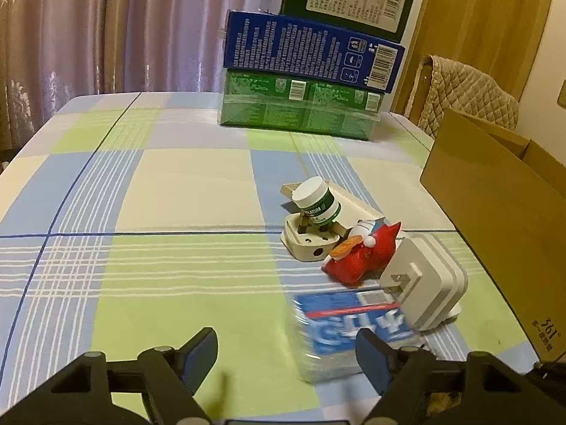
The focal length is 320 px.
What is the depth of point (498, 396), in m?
0.061
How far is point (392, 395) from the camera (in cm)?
7.2
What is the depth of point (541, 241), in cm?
24.5
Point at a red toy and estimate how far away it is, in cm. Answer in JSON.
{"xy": [360, 259], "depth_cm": 25.8}
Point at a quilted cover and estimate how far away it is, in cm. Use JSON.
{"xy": [459, 85], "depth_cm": 65.8}
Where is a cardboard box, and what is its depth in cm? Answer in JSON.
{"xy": [559, 255], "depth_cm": 22.2}
